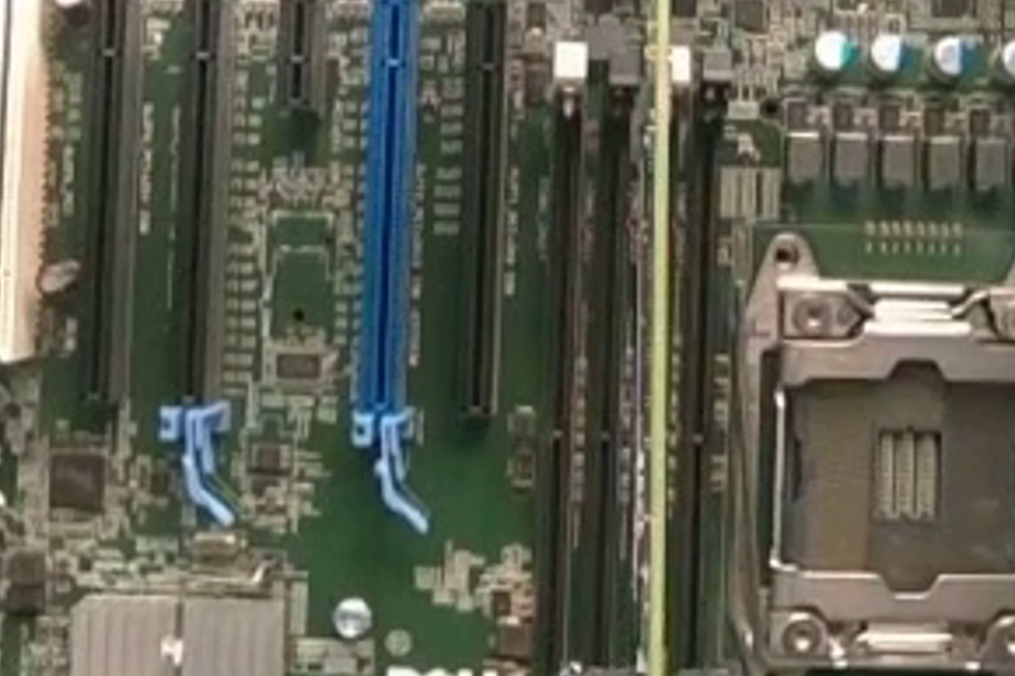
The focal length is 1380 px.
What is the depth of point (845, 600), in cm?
29.9
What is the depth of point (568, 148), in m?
0.305
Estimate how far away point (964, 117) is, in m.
0.308
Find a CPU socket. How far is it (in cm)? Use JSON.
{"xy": [904, 506], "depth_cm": 30.3}
